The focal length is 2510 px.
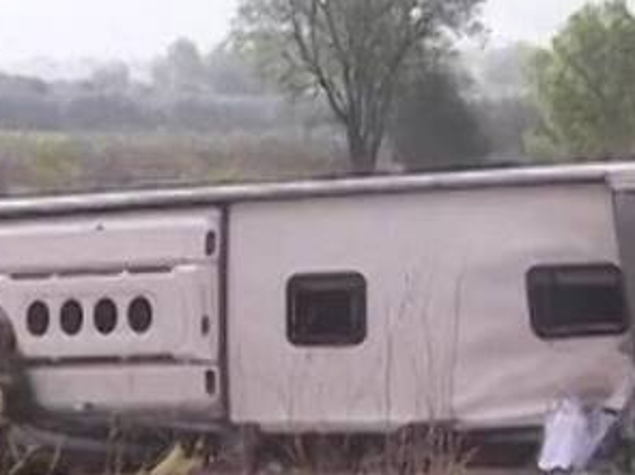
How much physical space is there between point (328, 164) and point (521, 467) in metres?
25.2

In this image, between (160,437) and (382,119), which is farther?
(382,119)

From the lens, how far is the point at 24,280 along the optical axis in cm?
1921

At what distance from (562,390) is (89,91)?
44724mm

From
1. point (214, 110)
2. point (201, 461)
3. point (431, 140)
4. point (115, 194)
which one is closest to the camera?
point (201, 461)

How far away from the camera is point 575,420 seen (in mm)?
17112

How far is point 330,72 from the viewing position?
45.7 meters

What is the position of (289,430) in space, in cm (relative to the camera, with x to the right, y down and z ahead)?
(-20, 139, 1811)

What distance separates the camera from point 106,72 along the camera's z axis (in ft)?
228

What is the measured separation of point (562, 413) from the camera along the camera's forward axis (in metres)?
17.3

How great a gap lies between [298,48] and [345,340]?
91.1 feet

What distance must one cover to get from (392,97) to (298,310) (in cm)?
2666

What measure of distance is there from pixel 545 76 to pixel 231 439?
27951 millimetres

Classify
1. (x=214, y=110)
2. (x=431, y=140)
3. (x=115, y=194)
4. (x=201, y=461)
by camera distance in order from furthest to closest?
(x=214, y=110) > (x=431, y=140) > (x=115, y=194) > (x=201, y=461)

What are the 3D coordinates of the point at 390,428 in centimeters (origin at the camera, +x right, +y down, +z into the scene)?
(51, 132, 1737)

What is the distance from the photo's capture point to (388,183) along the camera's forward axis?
1783 cm

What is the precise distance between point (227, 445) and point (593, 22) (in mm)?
28879

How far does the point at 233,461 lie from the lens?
55.6 ft

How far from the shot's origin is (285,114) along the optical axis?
4711 centimetres

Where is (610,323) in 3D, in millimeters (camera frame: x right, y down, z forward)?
(2039, 600, 17453)

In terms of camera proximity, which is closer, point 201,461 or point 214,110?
point 201,461

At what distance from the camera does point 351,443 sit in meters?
17.6
